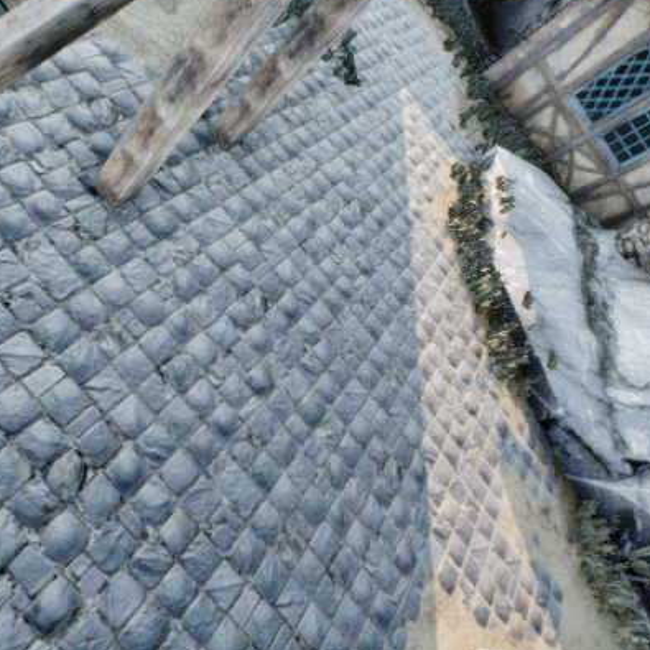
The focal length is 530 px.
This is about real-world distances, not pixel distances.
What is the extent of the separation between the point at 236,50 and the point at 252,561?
10.8 ft

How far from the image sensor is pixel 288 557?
13.0 ft

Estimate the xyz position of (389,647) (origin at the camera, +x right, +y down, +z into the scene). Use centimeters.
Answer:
(49, 249, 430)

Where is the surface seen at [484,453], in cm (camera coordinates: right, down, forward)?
(173, 138, 594)

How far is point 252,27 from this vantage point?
101 inches

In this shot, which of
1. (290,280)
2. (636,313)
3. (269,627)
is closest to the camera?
(269,627)

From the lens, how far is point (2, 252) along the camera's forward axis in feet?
10.8

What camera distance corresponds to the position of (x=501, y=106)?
30.9 feet

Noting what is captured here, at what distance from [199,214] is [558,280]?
5.62m

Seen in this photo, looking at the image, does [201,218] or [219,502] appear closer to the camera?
[219,502]

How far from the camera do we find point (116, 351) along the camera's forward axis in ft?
11.8

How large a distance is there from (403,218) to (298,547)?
13.2ft

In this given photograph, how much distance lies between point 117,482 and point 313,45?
133 inches

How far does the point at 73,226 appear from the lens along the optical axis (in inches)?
144

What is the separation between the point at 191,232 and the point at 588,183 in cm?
804

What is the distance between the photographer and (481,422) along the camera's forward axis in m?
6.10

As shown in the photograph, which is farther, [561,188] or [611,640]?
[561,188]

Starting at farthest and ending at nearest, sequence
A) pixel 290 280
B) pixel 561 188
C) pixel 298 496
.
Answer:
pixel 561 188 → pixel 290 280 → pixel 298 496

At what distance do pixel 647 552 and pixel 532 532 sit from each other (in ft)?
5.81

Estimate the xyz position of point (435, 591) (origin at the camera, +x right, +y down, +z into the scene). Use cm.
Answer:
(95, 231, 481)

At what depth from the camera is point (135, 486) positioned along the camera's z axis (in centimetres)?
341

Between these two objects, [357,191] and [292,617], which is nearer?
[292,617]

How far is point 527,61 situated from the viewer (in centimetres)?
883
